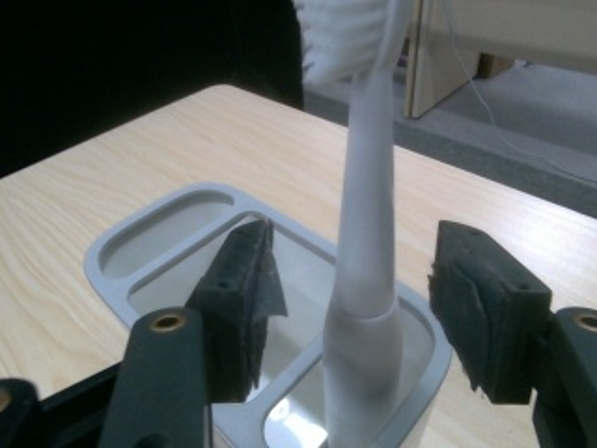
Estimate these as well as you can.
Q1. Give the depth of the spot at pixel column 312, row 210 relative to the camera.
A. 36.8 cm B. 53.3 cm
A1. A

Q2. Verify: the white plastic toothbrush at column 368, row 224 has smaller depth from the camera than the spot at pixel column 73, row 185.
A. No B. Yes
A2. B

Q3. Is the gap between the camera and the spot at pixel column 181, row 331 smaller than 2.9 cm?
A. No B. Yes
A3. A

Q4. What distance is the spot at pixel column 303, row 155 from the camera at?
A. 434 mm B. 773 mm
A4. A

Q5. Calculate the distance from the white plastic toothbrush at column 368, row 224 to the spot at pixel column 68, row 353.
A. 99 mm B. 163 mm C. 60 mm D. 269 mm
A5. D

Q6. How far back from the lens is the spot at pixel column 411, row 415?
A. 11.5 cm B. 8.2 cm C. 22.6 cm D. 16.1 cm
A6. A

